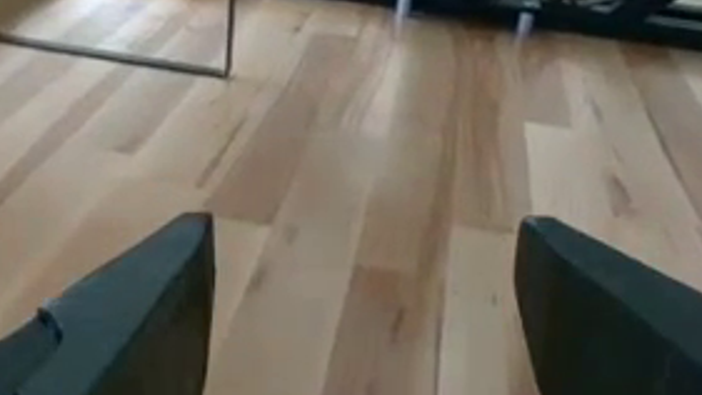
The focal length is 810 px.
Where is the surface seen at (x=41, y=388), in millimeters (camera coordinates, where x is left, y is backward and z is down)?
(23, -62, 14)

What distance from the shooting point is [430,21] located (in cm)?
70.8

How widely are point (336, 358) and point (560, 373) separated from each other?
245 mm

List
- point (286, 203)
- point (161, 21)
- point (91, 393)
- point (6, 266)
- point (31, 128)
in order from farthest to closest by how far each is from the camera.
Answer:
point (161, 21), point (31, 128), point (286, 203), point (6, 266), point (91, 393)

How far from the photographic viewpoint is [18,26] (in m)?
0.595

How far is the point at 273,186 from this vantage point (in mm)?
442

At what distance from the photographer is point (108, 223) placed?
15.51 inches

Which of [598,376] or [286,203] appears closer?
[598,376]

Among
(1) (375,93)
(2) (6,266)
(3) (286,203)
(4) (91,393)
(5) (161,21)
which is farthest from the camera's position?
(5) (161,21)

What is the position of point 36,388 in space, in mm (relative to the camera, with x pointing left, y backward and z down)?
(24, -61, 14)

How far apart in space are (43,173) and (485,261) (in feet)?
0.768

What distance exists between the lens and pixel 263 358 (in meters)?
0.331

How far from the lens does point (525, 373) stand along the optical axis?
341 mm

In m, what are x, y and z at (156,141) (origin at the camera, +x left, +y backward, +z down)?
(0.115, -0.468, -0.033)

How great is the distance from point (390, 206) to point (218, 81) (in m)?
0.180

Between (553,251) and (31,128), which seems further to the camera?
(31,128)

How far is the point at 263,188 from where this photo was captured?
438 mm

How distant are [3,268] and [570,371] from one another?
31.7 cm

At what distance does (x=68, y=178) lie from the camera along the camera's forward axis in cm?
42.2

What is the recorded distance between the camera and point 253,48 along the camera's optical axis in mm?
607

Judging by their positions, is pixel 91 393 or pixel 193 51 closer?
pixel 91 393

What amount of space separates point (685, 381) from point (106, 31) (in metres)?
0.593

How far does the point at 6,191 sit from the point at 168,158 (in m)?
0.089
